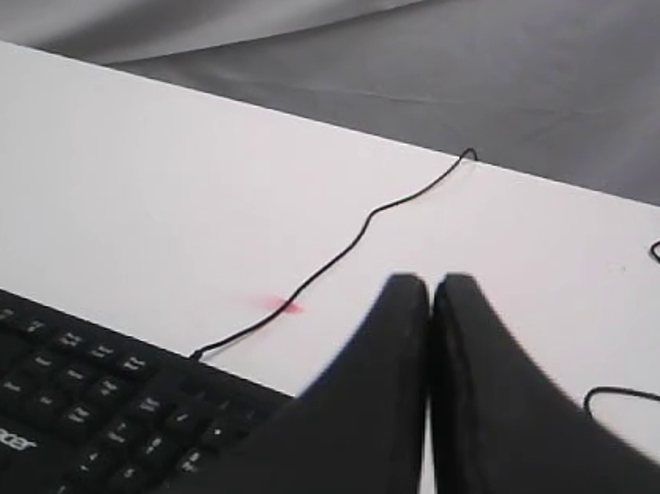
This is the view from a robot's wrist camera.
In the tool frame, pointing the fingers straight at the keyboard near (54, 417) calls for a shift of 16.6 cm left and 16.4 cm down.
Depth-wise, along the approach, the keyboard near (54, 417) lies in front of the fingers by 19.4 cm.
